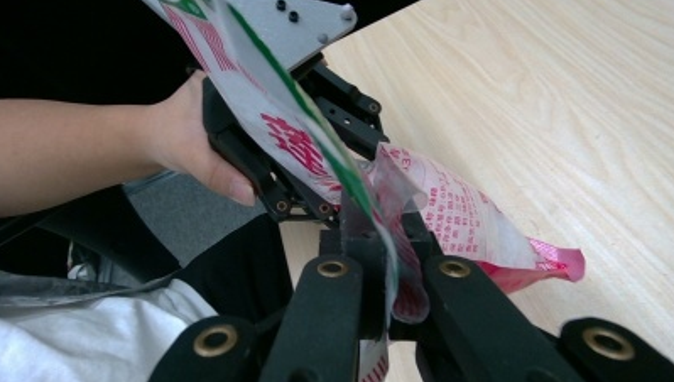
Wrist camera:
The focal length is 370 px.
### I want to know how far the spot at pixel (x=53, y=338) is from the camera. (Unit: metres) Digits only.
0.266

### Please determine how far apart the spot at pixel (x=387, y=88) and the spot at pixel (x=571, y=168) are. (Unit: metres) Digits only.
0.182

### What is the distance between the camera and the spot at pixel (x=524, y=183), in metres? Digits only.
0.270

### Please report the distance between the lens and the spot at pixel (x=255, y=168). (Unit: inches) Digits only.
7.5

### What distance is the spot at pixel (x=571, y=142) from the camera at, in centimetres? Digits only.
27.4

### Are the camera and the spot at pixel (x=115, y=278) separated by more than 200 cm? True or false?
False.

